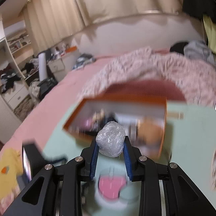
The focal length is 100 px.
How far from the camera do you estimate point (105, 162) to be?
22.7 centimetres

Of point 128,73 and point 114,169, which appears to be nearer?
point 114,169

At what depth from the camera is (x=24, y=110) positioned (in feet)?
4.865

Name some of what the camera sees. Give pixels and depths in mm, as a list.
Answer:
- plastic-wrapped ball (111,141): 113 mm

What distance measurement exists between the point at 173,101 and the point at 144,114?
120 millimetres

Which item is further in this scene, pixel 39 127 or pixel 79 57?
pixel 79 57

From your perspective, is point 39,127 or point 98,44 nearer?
point 39,127

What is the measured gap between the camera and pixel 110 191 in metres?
0.168

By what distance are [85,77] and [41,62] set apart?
1.048 metres

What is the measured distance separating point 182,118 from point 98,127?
24.9 cm

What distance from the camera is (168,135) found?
222mm

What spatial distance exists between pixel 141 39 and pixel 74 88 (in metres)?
1.013

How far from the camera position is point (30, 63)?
153.6cm

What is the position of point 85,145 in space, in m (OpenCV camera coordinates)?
(-0.067, 0.110, 0.284)

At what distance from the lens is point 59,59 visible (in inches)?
49.32

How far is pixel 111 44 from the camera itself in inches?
48.94

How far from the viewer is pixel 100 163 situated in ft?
0.753

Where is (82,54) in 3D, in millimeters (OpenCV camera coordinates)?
(-411, -857, 1446)
